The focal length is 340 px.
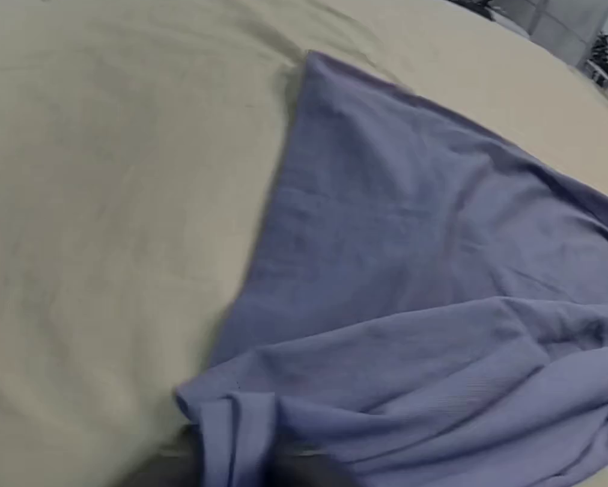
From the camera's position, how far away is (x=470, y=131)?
25.8 cm

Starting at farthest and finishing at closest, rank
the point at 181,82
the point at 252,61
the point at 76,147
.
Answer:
the point at 252,61 > the point at 181,82 > the point at 76,147

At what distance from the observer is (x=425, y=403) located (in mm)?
121

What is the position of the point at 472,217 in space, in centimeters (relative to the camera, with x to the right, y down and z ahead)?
(10.3, -1.7, 19.5)

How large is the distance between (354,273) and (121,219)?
11.2 centimetres

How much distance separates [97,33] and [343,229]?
332mm

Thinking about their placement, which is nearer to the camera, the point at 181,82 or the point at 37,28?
the point at 181,82

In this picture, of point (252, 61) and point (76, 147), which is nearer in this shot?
point (76, 147)

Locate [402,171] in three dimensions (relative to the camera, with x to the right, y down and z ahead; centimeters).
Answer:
(6.1, -4.4, 20.3)

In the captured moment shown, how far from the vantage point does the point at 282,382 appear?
0.118 meters

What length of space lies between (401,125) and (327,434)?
20.8 centimetres

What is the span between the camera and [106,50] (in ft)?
0.813

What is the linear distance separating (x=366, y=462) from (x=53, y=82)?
33.1 cm

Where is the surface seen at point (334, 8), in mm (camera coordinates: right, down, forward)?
(56, -325, 407)

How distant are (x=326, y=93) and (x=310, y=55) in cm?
5.4

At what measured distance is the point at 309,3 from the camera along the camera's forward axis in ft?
1.327

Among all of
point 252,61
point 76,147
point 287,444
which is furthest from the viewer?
point 252,61

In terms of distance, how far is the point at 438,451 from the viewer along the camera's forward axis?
0.118 metres

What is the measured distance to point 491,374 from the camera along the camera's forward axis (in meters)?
0.133

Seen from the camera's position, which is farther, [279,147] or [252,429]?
[279,147]

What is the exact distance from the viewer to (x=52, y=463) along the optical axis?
8.1 centimetres

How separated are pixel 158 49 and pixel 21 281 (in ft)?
0.779

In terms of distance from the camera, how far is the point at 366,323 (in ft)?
0.442
